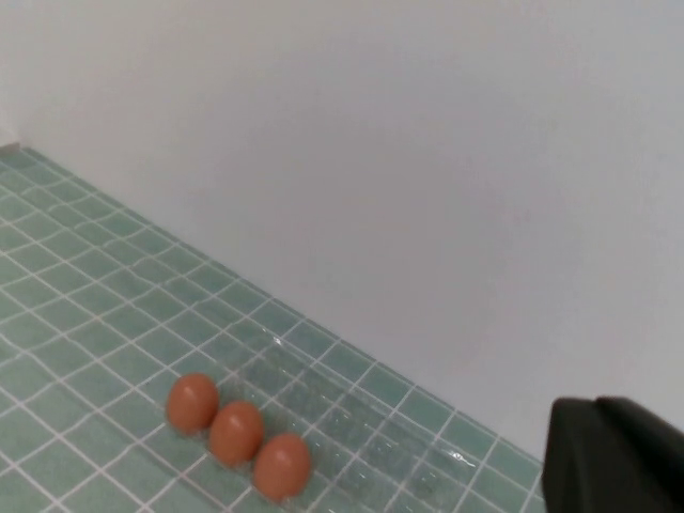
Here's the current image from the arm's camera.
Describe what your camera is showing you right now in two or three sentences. Three brown eggs sit in a row at one end of a clear plastic container on a green surface with a pale grid of tile lines. A plain white wall rises behind the surface. A dark, blurry part of what is probably my gripper shows at the lower right.
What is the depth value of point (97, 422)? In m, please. 0.54 meters.
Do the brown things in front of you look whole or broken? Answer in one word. Whole
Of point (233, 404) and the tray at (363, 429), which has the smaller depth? Point (233, 404).
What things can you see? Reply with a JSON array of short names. ["brown egg", "brown egg", "brown egg", "clear plastic container", "green tiled surface", "white wall", "dark gripper part"]
